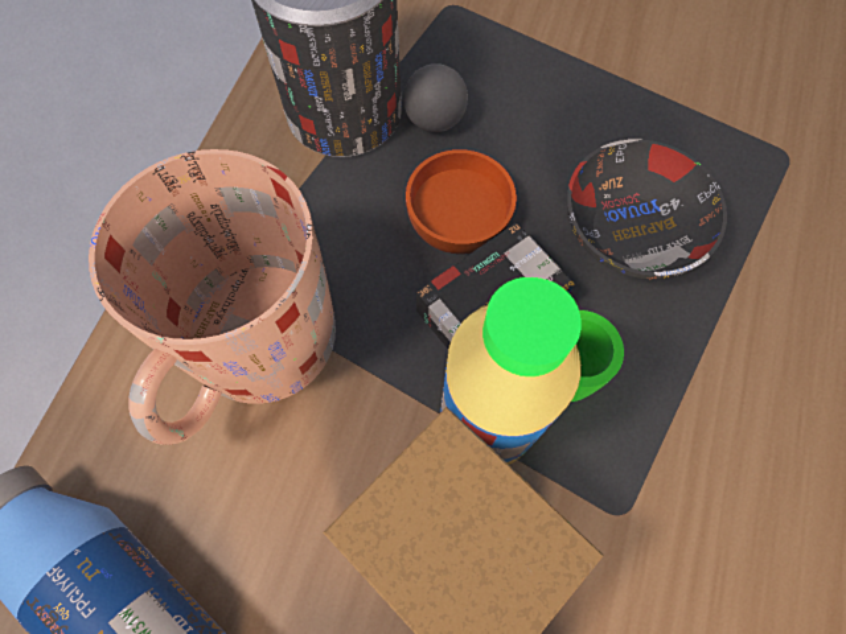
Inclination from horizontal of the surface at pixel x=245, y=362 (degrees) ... 89 deg
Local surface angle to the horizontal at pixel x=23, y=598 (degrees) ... 30 deg
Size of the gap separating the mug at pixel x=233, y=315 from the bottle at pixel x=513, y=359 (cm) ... 6.4 cm
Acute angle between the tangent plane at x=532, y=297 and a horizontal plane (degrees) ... 0 deg
